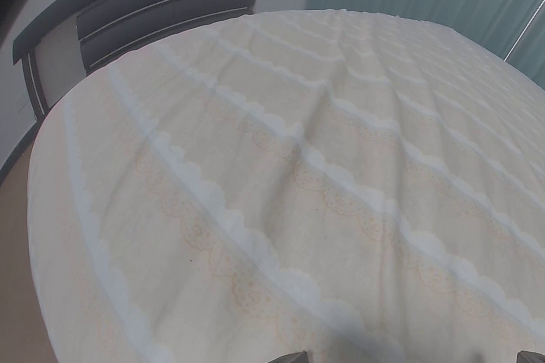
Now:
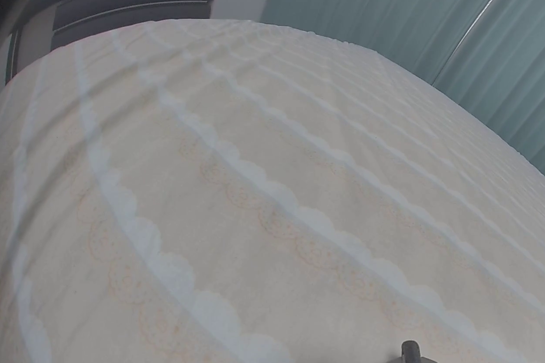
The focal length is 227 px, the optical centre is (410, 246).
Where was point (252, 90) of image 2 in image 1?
[466, 136]
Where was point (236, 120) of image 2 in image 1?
[491, 184]
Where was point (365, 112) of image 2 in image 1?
[528, 145]
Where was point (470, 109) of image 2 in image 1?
[543, 85]
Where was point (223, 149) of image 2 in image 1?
[509, 222]
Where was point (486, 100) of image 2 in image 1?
out of view
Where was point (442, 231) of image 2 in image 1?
out of view
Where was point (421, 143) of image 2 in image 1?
out of view
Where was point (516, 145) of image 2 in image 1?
out of view
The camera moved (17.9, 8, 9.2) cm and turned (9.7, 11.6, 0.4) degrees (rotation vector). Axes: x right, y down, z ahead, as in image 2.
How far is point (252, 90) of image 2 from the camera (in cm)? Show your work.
Match in image 1: (466, 136)
Lens distortion: too large to triangulate
Depth ≈ 17.9 cm
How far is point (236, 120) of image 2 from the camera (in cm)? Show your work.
Match in image 1: (491, 184)
Lens distortion: too large to triangulate
Depth ≈ 14.3 cm
